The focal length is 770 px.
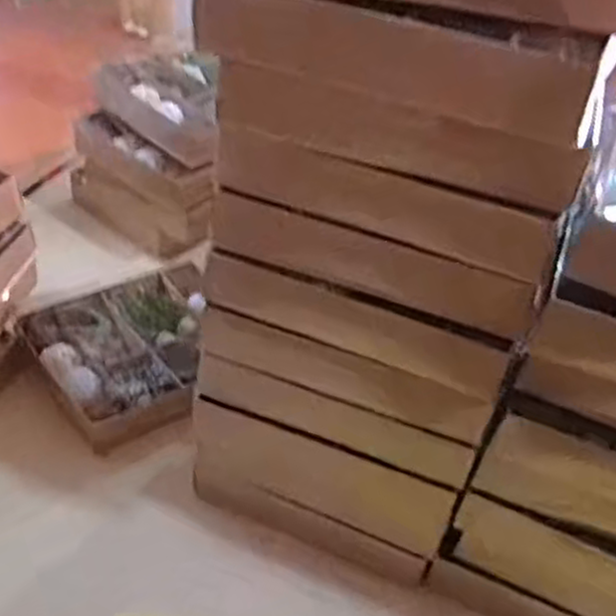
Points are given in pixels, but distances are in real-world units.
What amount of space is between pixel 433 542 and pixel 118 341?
1.249 ft

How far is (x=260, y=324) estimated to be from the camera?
524 mm

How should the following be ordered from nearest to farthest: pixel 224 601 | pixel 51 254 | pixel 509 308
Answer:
pixel 509 308, pixel 224 601, pixel 51 254

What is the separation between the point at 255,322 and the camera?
1.723 ft

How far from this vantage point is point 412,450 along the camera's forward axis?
1.748 ft

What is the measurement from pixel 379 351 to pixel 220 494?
218 millimetres

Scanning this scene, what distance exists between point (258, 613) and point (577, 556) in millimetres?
247

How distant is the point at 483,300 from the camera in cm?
47.8

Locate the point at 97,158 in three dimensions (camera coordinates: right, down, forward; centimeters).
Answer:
(-24.4, -17.0, 90.2)

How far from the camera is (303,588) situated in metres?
0.60

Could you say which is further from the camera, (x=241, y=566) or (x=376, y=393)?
(x=241, y=566)

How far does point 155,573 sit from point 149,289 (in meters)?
0.33

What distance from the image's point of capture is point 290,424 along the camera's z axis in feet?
1.83

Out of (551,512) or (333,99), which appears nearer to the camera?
(333,99)

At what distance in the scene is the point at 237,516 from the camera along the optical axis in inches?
25.03

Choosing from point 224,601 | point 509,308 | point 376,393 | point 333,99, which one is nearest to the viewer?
point 333,99

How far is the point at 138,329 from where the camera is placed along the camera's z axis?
751 millimetres

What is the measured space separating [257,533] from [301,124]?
347mm

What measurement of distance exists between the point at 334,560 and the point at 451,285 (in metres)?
0.27

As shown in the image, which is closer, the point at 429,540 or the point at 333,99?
the point at 333,99

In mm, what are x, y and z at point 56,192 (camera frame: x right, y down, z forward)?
(-327, -148, 1007)

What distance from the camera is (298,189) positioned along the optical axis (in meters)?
0.47

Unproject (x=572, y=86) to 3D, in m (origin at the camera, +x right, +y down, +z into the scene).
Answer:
(0.118, -0.098, 0.359)
